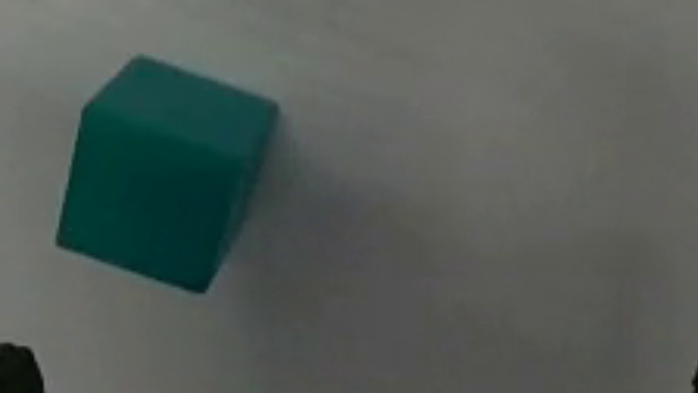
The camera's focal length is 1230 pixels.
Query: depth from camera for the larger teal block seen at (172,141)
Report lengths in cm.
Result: 18.1 centimetres
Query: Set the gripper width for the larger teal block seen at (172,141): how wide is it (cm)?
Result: 2.7 centimetres
